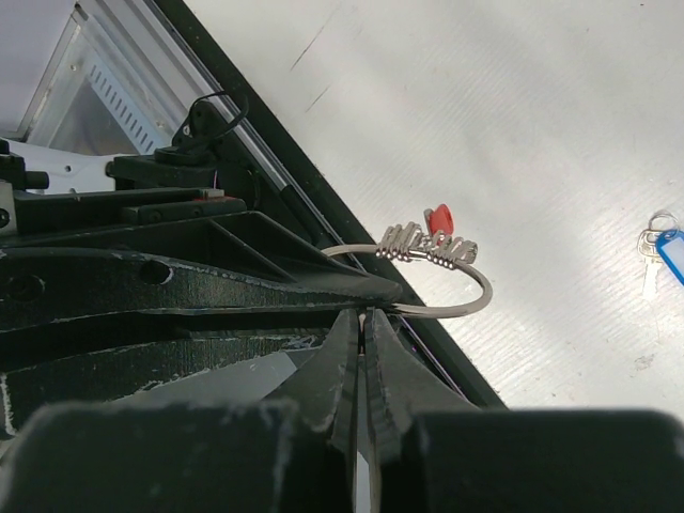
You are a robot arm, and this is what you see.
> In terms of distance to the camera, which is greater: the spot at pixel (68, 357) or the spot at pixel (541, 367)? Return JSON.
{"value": "spot at pixel (541, 367)"}
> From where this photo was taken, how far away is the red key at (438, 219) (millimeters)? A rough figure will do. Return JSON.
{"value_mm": 393}
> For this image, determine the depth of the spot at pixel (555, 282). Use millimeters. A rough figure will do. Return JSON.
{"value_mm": 366}
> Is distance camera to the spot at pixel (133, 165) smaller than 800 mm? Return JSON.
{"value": true}
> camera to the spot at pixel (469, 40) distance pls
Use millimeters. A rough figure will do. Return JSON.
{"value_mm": 363}
